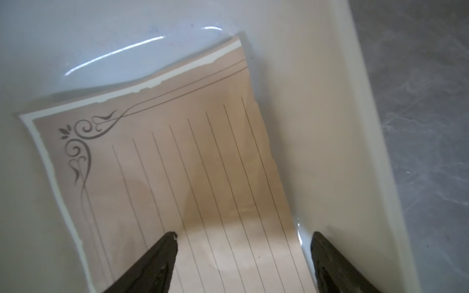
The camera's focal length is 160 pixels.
### lateral delta fingertips to the paper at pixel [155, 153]
5.8 centimetres to the left.

### Estimate the distance between the camera and the paper.
About 11.2 centimetres.

